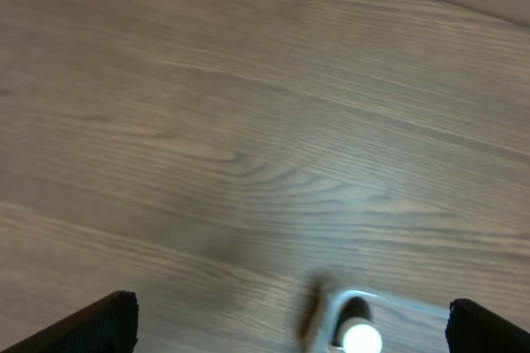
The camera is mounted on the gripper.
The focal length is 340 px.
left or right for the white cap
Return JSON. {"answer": "right"}
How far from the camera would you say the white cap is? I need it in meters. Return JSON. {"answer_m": 0.271}
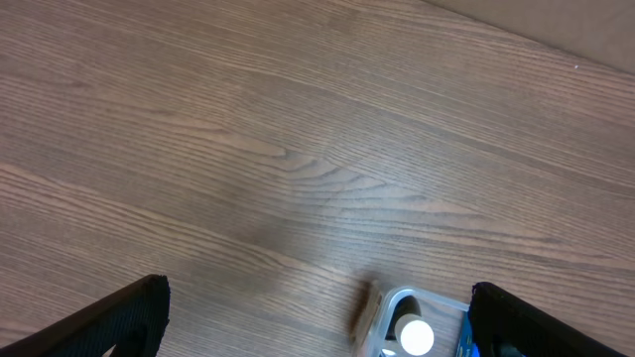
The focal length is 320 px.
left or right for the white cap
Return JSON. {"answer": "right"}
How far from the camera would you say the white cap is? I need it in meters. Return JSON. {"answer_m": 0.278}
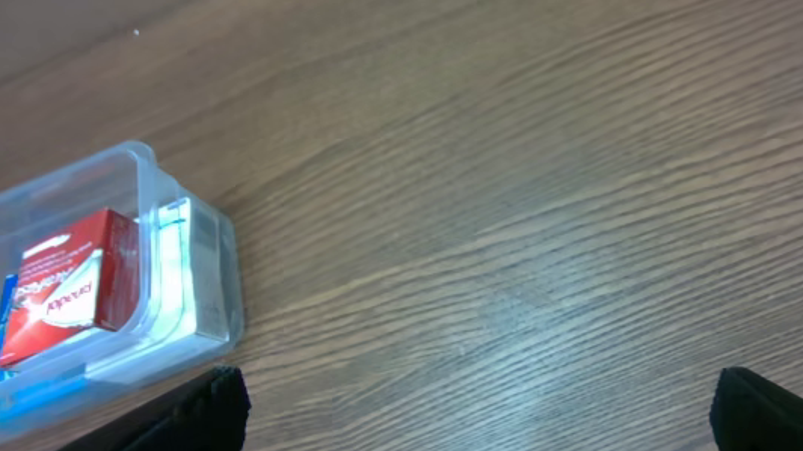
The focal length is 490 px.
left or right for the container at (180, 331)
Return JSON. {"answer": "left"}
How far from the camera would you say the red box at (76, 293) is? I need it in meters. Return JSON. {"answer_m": 0.302}
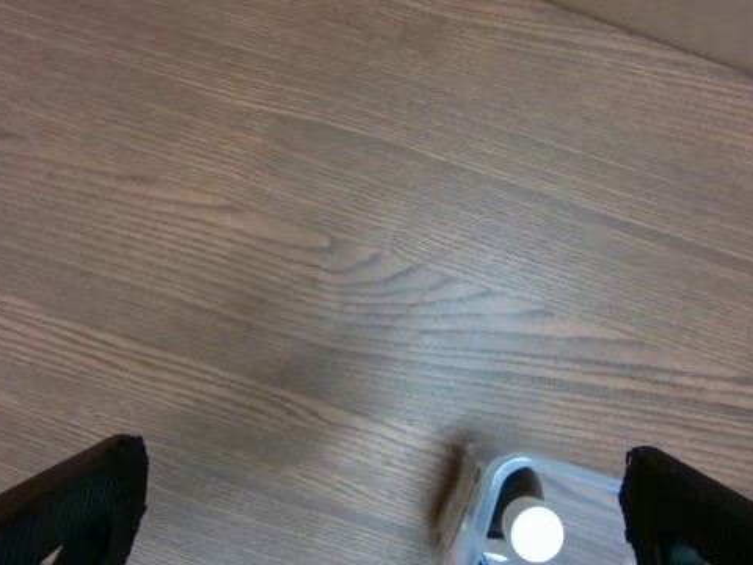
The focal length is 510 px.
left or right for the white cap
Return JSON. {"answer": "right"}
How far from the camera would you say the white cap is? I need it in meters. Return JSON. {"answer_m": 0.279}
